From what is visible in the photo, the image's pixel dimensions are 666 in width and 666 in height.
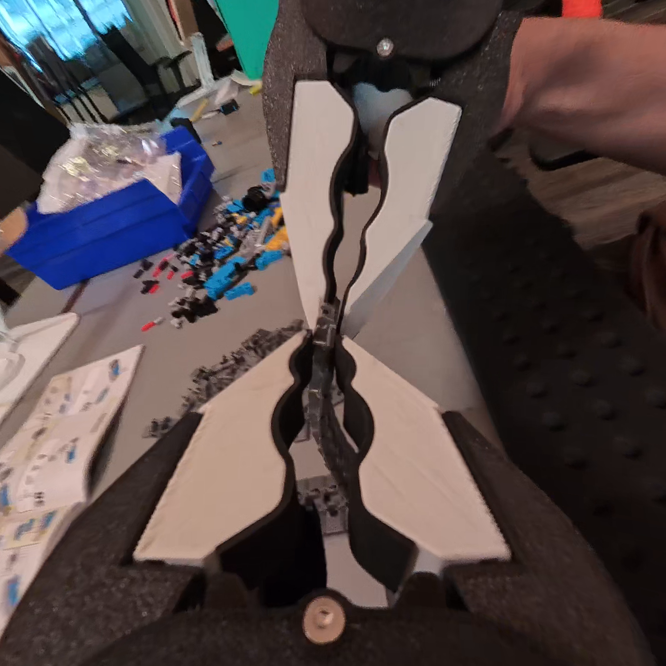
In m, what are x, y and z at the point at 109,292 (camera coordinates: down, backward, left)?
(-0.053, -0.564, 0.327)

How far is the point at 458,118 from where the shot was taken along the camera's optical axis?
0.151m

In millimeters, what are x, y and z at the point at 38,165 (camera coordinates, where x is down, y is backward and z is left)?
(-609, -1490, 1101)

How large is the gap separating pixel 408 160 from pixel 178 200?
0.499 m

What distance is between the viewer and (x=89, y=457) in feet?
1.005

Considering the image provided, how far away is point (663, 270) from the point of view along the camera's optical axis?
319 mm

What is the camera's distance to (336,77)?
159mm

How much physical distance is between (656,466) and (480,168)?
32.0cm

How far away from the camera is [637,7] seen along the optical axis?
2.536 m

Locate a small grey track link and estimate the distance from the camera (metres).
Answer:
(327, 327), 0.145 metres

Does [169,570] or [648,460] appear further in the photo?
[648,460]

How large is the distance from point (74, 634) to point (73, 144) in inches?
30.35

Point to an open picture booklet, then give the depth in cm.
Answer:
(23, 484), 30.9 cm

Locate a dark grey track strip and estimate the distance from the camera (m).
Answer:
(317, 390), 0.143 m

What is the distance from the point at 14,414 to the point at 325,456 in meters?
0.450

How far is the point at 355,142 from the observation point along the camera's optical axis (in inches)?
6.23

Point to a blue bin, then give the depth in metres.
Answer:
[110,232], 0.573 metres

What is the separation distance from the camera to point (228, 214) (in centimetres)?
59.9

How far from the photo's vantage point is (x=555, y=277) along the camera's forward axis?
266 millimetres
